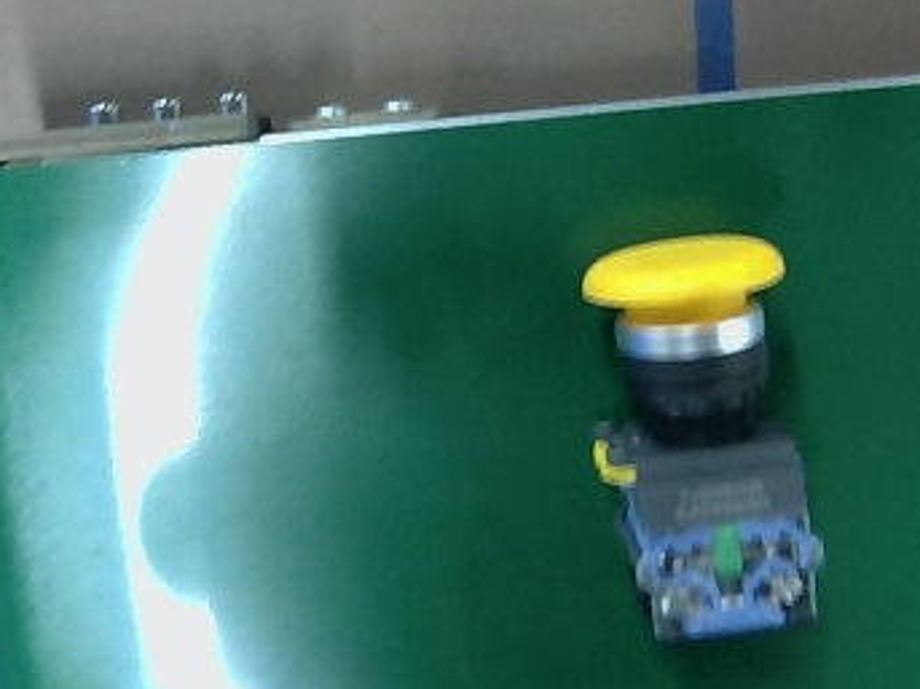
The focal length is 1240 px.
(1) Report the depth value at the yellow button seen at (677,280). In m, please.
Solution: 0.259 m
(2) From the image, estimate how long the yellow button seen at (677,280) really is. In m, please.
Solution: 0.042 m
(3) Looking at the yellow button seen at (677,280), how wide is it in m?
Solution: 0.018 m
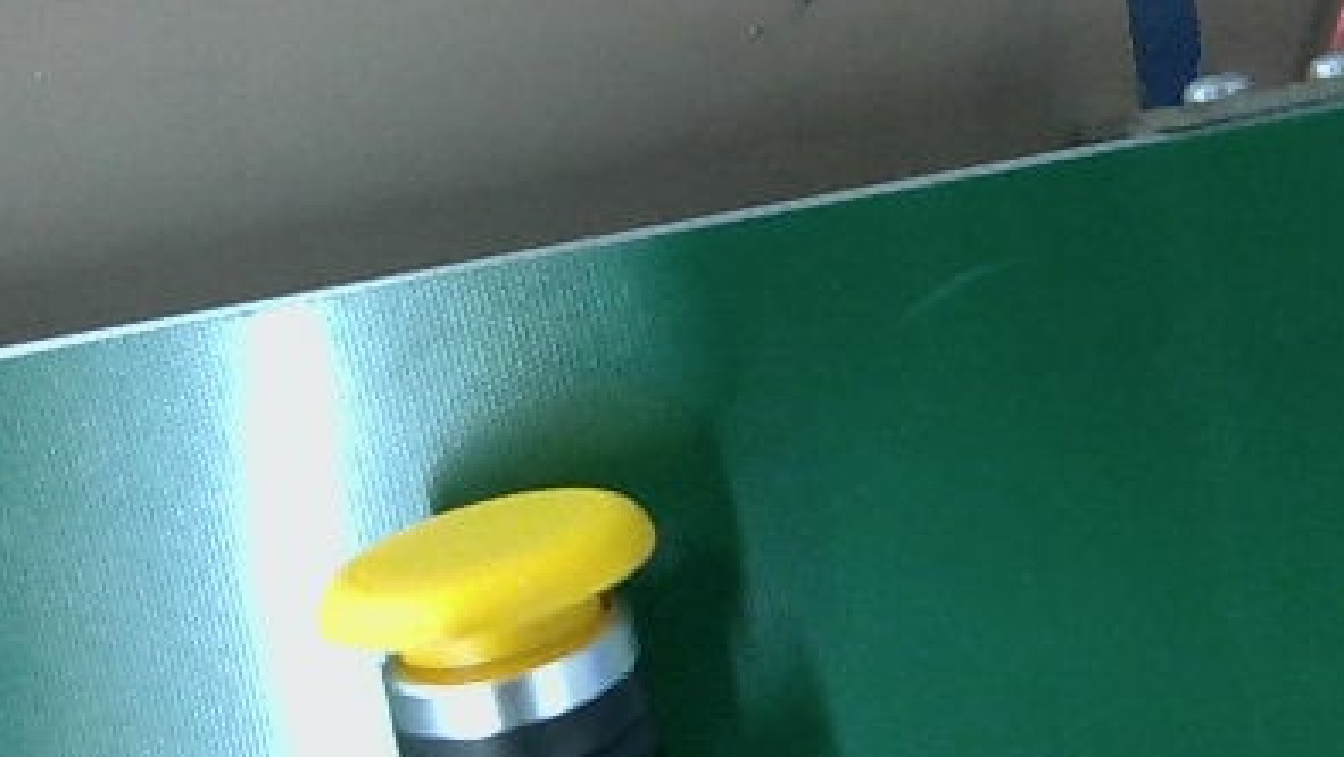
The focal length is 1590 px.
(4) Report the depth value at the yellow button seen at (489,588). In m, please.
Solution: 0.175 m
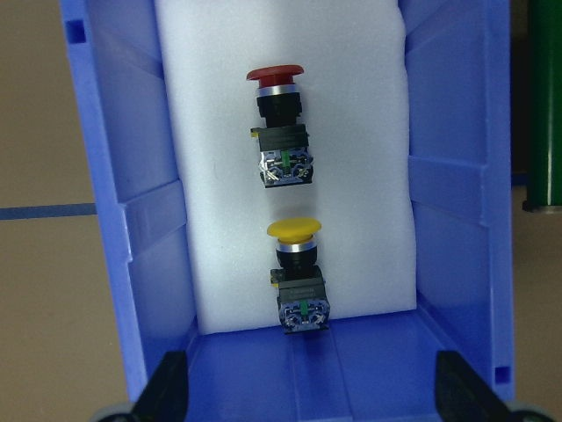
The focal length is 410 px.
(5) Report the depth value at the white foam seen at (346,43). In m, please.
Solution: 0.283 m
